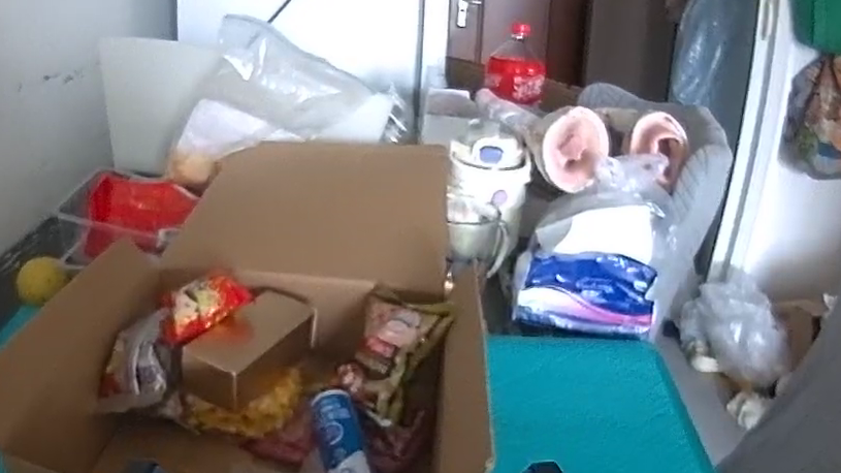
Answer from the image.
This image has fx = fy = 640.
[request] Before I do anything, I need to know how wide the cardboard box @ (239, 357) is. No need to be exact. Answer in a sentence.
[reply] Width-wise, the cardboard box @ (239, 357) comes in at 5 centimeters.
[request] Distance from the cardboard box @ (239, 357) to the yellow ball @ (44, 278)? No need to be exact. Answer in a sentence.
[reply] The Euclidean distance from the yellow ball @ (44, 278) to the cardboard box @ (239, 357) measures 30 centimeters.
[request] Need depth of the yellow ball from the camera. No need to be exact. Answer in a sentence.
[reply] As far as I can tell, the yellow ball is 59 centimeters from the camera.
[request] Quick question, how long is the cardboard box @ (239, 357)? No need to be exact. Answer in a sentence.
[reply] Measured end to end, the cardboard box @ (239, 357) is approximately 10 centimeters.
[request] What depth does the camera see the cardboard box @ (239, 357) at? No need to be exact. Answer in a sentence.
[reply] The distance between the camera and the cardboard box @ (239, 357) comes out to 40 centimeters.
